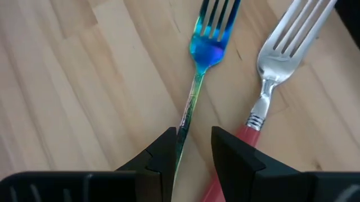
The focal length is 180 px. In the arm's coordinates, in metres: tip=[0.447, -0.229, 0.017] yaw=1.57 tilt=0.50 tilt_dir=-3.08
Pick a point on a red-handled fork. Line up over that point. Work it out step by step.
Red-handled fork: at (281, 50)
Spot straight below the gripper: (195, 132)
Error right in the picture ≈ 0.056 m
Error up in the picture ≈ 0.054 m
Picture right, in the arm's axes = (cos(yaw), sin(yaw)) = (cos(1.57), sin(1.57)) = (0.001, 1.000)
Picture up, in the arm's axes = (-sin(yaw), cos(yaw)) = (-1.000, 0.001)
Move = error right · picture right + error up · picture up = 0.056 · (0.001, 1.000) + 0.054 · (-1.000, 0.001) = (-0.054, 0.056) m
New position = tip + move = (0.447, -0.229) + (-0.054, 0.056) = (0.393, -0.173) m
Distance to move = √((-0.054)² + 0.056²) = 0.078 m
Lined up already (within 0.02 m)? 0.078 ≥ 0.02, so no
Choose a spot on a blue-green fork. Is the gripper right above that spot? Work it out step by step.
Blue-green fork: at (205, 47)
Spot straight below the gripper: (195, 132)
Error right in the picture ≈ 0.006 m
Error up in the picture ≈ 0.055 m
Picture right, in the arm's axes = (cos(yaw), sin(yaw)) = (cos(1.57), sin(1.57)) = (0.001, 1.000)
Picture up, in the arm's axes = (-sin(yaw), cos(yaw)) = (-1.000, 0.001)
Move = error right · picture right + error up · picture up = 0.006 · (0.001, 1.000) + 0.055 · (-1.000, 0.001) = (-0.055, 0.006) m
New position = tip + move = (0.447, -0.229) + (-0.055, 0.006) = (0.392, -0.223) m
Distance to move = √((-0.055)² + 0.006²) = 0.055 m
Lined up (within 0.02 m)? 0.055 ≥ 0.02, so no
